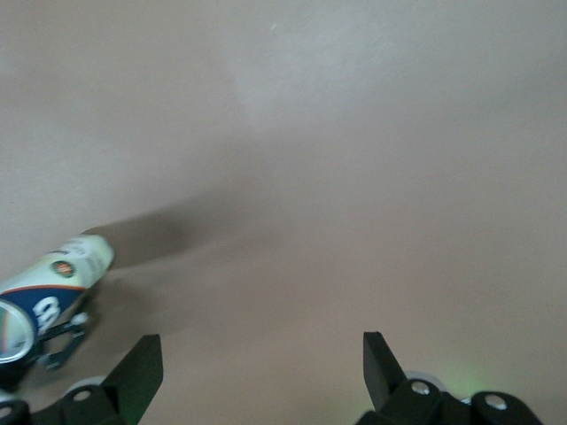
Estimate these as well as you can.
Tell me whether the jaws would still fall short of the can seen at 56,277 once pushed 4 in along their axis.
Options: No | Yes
Yes
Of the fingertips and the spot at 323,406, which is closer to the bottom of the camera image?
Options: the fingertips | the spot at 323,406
the spot at 323,406
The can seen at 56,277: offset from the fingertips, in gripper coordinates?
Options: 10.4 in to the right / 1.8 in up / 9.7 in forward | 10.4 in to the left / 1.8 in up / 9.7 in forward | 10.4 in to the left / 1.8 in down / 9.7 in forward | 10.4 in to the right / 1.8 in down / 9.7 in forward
10.4 in to the left / 1.8 in down / 9.7 in forward
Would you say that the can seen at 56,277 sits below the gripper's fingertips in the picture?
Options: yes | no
no
